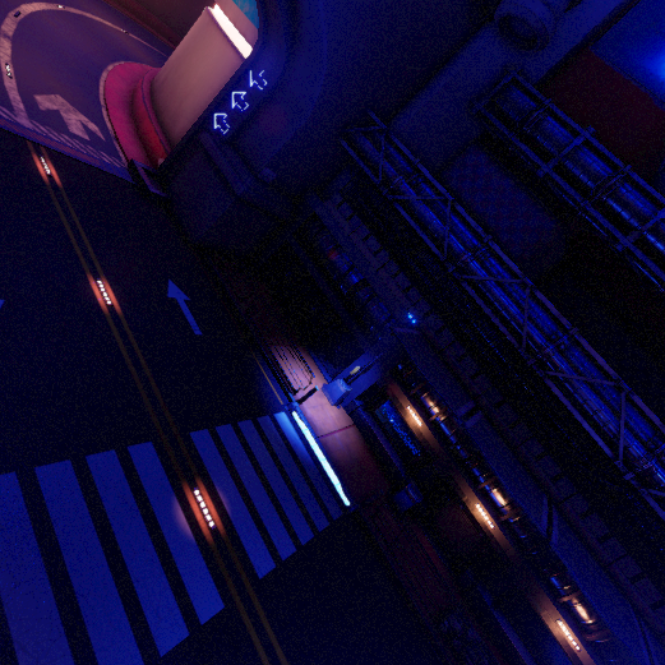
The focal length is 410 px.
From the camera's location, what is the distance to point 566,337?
15.9 meters

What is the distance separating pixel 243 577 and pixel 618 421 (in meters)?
13.5

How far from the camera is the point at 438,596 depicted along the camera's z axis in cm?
1651

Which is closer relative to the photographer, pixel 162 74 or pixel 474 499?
pixel 474 499

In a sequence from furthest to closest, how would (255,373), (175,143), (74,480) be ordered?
(175,143)
(255,373)
(74,480)

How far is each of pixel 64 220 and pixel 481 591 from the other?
2210 cm

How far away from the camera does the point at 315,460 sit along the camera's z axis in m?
16.8

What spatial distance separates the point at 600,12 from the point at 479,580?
27.6 meters

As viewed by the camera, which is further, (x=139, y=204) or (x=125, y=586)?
(x=139, y=204)

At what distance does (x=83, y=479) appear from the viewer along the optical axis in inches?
388

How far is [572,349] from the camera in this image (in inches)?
628

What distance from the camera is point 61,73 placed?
2276cm

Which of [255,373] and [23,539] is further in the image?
[255,373]

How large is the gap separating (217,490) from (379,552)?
7.26 m

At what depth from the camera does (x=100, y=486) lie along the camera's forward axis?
394 inches

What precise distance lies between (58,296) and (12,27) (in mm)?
19741

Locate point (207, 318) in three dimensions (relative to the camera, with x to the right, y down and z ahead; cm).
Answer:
(-524, -65, 1768)

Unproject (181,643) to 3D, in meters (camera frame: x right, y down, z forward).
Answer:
(-3.12, 6.51, 9.16)

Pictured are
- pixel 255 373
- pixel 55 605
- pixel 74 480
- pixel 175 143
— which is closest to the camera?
pixel 55 605

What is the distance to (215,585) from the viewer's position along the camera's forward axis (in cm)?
1048

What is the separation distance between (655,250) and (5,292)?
2394 centimetres

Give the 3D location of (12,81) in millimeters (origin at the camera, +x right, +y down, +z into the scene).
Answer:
(-14139, -11203, 18550)

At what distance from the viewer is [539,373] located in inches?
604
